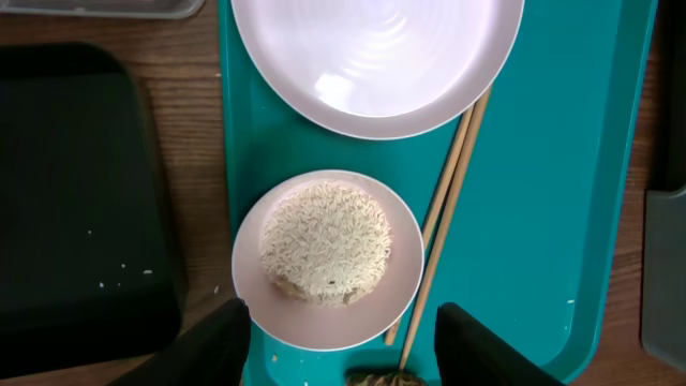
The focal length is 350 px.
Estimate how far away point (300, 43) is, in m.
0.226
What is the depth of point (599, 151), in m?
0.279
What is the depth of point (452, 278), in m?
0.282
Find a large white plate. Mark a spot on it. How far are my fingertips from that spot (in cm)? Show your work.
Where the fingertips would meet: pixel (340, 317), depth ~ 9.5 cm
Large white plate: pixel (379, 65), depth ~ 23.7 cm
Forward = object depth - fingertip depth = 23.7 - 9.5 = 14.2 cm
Right of the fingertips ~ 2.5 cm
Down from the fingertips ~ -12.1 cm
Distance = sqrt(forward**2 + right**2 + down**2) = sqrt(14.2**2 + 2.5**2 + (-12.1)**2) = 18.8 cm
